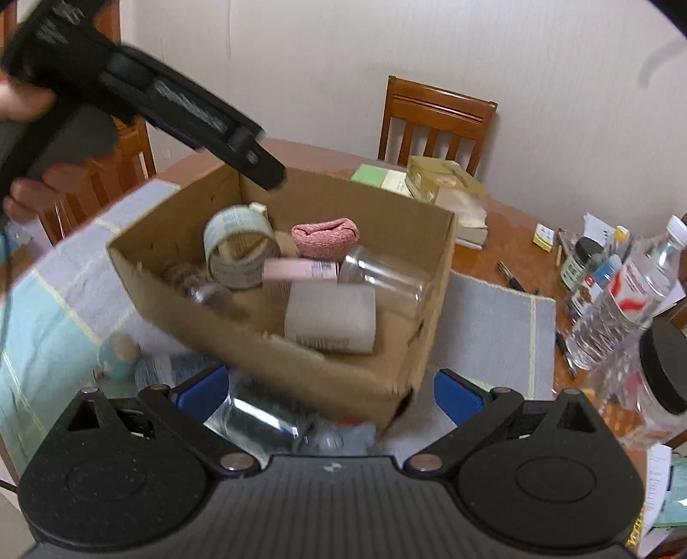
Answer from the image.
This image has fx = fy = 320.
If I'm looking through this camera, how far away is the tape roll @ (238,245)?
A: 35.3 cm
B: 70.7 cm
A
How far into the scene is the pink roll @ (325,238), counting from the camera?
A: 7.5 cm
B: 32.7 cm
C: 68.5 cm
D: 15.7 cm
B
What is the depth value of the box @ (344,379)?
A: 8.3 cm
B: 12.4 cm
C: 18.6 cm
C
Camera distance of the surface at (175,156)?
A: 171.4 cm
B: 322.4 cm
A
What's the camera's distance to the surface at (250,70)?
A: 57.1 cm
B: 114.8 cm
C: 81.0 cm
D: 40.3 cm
B
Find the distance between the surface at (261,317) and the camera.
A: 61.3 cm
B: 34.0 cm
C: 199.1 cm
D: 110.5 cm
B
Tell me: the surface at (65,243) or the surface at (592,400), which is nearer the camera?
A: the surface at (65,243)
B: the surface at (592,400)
B
